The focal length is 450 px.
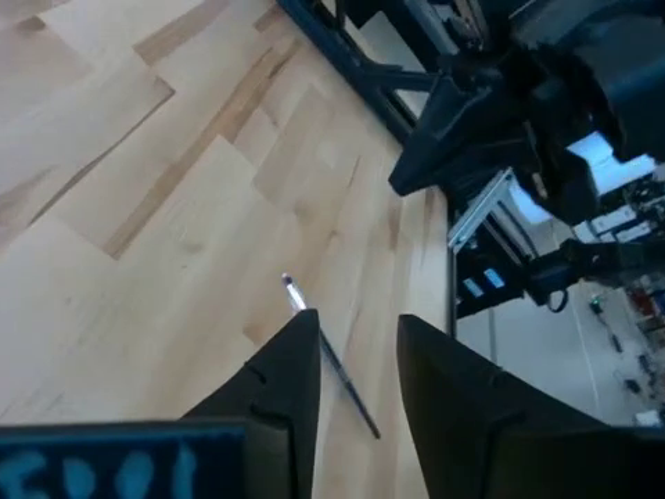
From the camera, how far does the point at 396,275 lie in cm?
47.6

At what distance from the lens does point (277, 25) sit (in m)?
0.52

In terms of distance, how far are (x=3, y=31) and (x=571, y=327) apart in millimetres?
4577

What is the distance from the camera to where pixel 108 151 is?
275mm

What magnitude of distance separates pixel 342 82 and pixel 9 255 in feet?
1.54

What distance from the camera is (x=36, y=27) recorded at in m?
0.28

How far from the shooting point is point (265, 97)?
0.43 meters

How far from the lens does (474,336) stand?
2565 millimetres

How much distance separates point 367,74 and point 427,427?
573mm

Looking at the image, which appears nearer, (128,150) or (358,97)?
(128,150)

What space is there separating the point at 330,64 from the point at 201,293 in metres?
0.41

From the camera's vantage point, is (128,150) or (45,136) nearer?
(45,136)

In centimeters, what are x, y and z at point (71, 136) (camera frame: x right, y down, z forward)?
(-15.4, -6.7, 26.0)

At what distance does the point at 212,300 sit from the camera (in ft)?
0.94

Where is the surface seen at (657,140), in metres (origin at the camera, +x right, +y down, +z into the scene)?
(0.146, -0.049, 0.202)

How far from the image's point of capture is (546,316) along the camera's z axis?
369.8 centimetres

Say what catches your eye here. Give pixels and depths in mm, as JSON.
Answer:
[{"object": "brush", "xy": [334, 368], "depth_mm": 342}]

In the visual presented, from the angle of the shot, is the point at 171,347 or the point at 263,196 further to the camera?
the point at 263,196
